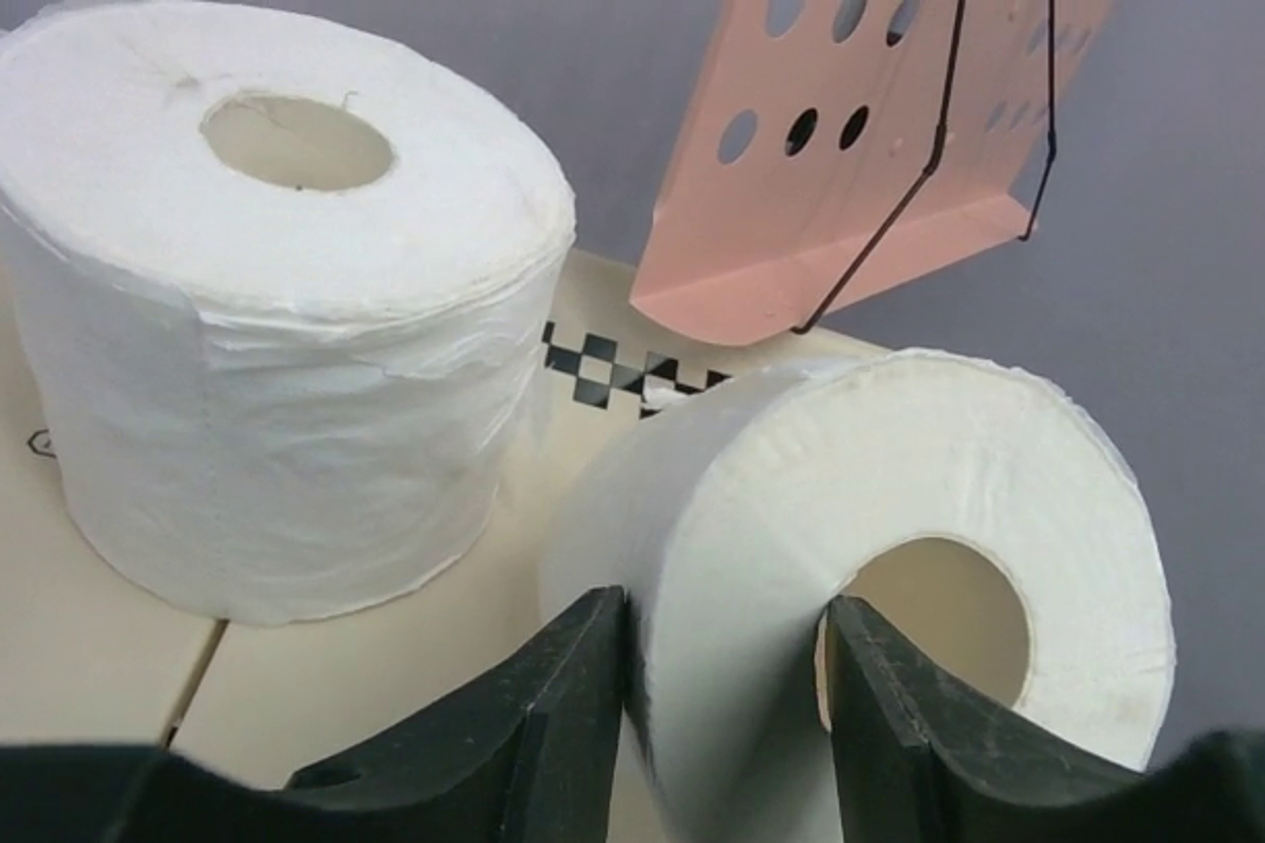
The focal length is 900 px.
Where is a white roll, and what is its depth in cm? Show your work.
Pixel: (284, 207)
Opposite edges: (30, 358), (571, 205)
Apparent size = sqrt((571 - 30)^2 + (358 - 205)^2) = 562 px
Actual size: about 11.5 cm
Distance = focal length * actual size / apparent size = 900 * 11.5 / 562 = 18.4 cm
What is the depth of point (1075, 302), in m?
0.703
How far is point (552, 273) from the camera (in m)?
0.204
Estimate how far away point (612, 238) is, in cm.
75.8
